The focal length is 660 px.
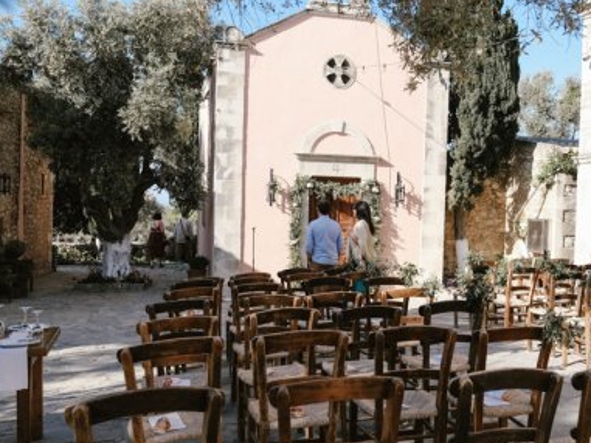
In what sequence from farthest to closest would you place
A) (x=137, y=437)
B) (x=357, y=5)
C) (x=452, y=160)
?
1. (x=452, y=160)
2. (x=357, y=5)
3. (x=137, y=437)

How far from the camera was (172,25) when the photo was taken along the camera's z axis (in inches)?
494

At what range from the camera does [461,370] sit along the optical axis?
4.09 m

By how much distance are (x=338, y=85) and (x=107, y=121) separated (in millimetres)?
4400

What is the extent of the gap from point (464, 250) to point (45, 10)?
9819 millimetres

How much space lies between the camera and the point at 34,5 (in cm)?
1205

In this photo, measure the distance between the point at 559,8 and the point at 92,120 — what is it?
360 inches

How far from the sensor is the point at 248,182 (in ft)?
41.3

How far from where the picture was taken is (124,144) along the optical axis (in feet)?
41.4

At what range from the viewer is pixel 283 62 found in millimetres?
12777

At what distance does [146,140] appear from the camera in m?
12.3

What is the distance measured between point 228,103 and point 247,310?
821cm

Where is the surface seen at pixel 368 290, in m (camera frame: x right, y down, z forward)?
(0.73, 0.69, 6.52)

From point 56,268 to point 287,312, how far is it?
15684 mm

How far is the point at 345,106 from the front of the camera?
13.0m

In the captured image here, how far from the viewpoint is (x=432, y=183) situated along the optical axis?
13217mm

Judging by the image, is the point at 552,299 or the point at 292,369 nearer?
the point at 292,369

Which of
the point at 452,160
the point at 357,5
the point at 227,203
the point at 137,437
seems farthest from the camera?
the point at 452,160

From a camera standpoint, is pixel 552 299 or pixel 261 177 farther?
pixel 261 177

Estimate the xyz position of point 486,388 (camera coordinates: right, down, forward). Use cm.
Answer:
(71, 62, 238)

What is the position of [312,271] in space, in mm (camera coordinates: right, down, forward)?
(191, 550, 7159)

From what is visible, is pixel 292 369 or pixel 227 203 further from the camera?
pixel 227 203

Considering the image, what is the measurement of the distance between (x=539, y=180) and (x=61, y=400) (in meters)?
11.8
